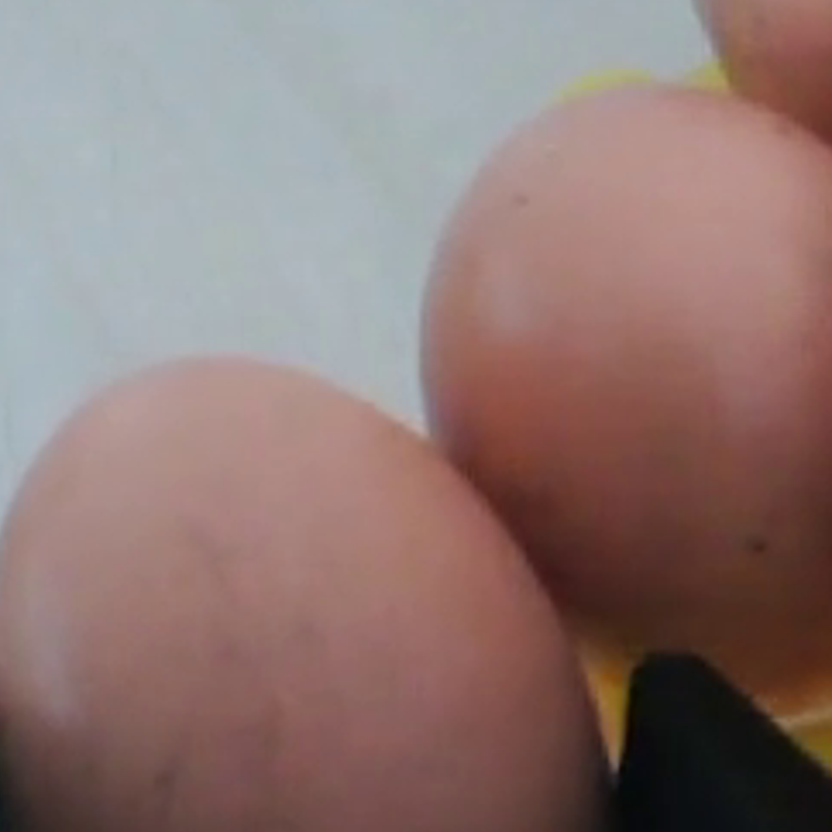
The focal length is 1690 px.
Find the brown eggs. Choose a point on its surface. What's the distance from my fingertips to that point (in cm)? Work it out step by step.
Where the fingertips would meet: pixel (307, 774), depth ≈ 12.0 cm
Brown eggs: pixel (703, 376), depth ≈ 12.0 cm
Ahead = object depth - fingertip depth = 12.0 - 12.0 = 0.0 cm
Right of the fingertips ≈ 2.8 cm
Down from the fingertips ≈ -2.8 cm
Straight-line distance = √(ahead² + right² + down²) = √(0.0² + 2.8² + (-2.8)²) = 4.0 cm
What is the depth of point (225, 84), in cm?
26.5
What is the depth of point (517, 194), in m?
0.13
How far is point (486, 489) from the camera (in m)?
0.13
